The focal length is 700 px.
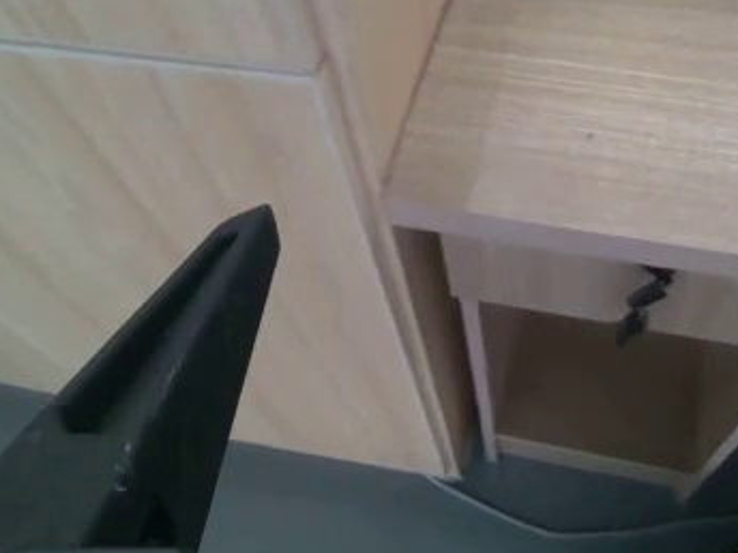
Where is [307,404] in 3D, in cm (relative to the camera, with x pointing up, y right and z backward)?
(-13.5, -6.2, -77.0)

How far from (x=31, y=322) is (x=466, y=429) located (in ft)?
1.659

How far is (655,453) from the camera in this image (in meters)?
0.862

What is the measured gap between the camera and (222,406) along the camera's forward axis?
4.26 inches

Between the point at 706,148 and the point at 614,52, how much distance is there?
9.5 cm

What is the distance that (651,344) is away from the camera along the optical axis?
3.027 feet

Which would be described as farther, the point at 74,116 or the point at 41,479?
the point at 74,116

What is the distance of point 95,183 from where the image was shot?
0.462 metres

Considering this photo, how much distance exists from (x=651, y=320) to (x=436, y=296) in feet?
0.591

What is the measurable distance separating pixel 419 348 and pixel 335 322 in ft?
0.273

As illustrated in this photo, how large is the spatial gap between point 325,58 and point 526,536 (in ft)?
2.654

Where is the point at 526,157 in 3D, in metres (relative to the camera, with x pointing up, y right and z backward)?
(0.071, 0.094, -0.414)

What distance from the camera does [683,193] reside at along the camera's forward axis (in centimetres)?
38.4

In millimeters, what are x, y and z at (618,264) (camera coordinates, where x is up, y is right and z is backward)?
(7, 153, -417)

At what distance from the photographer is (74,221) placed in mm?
517

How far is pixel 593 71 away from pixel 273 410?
0.543 metres

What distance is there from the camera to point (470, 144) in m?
0.425

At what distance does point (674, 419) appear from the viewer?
0.873 metres

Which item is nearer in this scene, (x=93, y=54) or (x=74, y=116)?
(x=93, y=54)

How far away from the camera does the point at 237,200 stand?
17.08 inches

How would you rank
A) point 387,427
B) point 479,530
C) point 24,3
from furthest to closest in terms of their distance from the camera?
point 479,530 → point 387,427 → point 24,3

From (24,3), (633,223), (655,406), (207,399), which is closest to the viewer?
(207,399)

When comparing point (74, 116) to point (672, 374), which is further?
point (672, 374)
